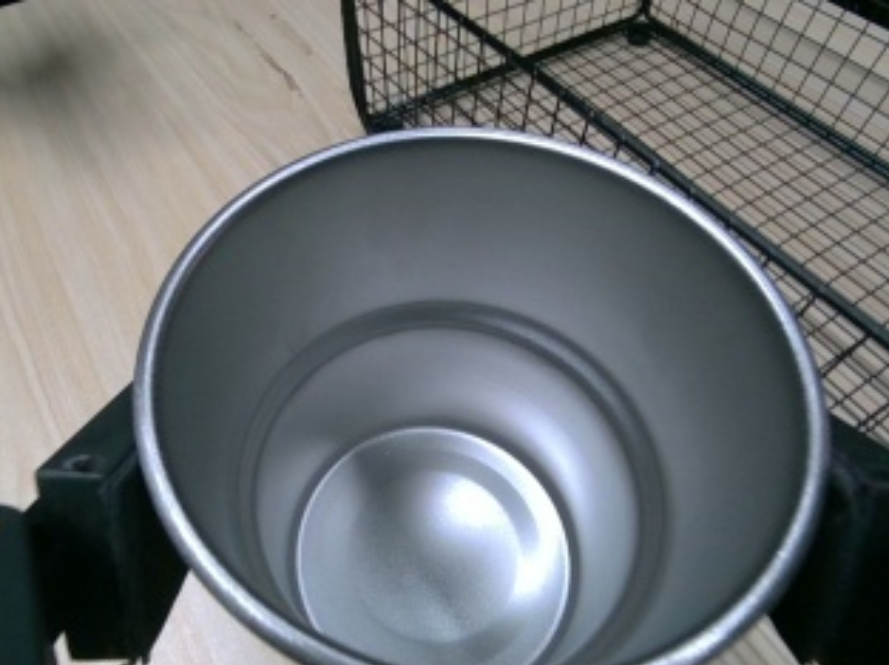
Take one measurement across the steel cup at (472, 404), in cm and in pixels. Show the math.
Physical size ~ 6.7 cm
Opposite edges: (134, 404), (822, 404)
Size in the image = 822 - 134 = 688 px
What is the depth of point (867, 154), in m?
0.306
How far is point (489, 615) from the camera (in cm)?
10.1
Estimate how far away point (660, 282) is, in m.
0.080
